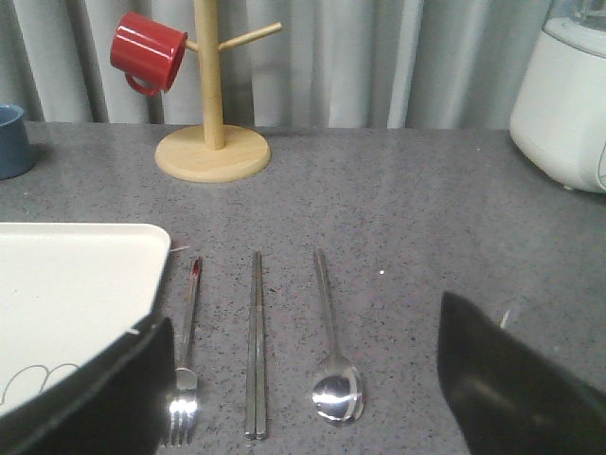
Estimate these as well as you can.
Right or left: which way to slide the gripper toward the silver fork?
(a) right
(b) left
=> b
